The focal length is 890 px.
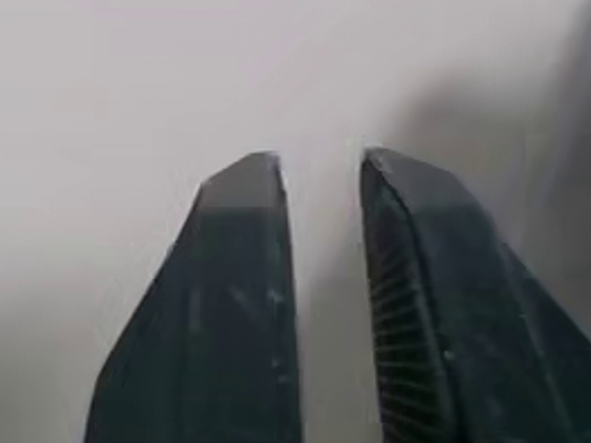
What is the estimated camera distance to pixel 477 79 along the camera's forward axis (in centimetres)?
21.5

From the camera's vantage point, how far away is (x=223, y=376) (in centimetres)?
6.4

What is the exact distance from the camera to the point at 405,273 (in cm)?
7.7

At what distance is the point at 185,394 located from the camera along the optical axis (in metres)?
0.06
